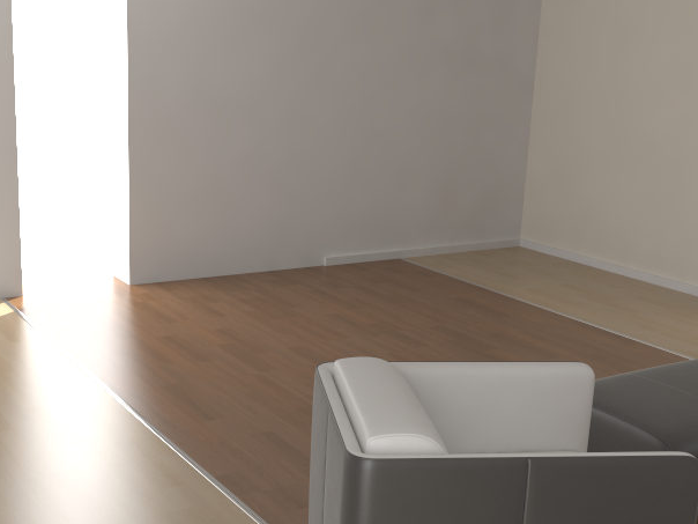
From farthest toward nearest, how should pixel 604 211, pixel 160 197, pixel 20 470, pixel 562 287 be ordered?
pixel 604 211
pixel 562 287
pixel 160 197
pixel 20 470

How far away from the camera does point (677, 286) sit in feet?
23.6

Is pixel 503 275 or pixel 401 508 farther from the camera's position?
pixel 503 275

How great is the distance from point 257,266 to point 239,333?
1502mm

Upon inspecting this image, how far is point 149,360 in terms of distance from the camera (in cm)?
517

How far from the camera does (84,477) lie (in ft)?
12.5

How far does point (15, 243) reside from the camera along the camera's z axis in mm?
6174

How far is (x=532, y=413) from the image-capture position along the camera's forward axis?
327 centimetres

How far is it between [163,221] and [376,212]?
1.70m

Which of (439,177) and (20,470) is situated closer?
(20,470)

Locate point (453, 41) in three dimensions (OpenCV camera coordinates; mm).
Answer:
(770, -1630, 7690)

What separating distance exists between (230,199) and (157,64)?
103cm

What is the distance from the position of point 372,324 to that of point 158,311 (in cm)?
127

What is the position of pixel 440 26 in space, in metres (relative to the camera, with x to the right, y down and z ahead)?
(0.67, -1.72, 7.60)

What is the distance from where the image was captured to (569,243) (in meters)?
8.04

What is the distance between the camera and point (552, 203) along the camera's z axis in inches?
321

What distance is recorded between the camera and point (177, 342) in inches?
216

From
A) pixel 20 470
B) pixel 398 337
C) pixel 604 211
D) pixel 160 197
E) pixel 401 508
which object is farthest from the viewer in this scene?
pixel 604 211

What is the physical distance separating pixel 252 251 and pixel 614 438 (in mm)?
3785

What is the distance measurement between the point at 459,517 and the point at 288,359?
9.29 feet

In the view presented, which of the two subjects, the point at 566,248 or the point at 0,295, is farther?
the point at 566,248

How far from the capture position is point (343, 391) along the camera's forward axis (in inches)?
114

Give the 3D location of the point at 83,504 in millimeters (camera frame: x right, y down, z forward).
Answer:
(-941, 861, 3574)
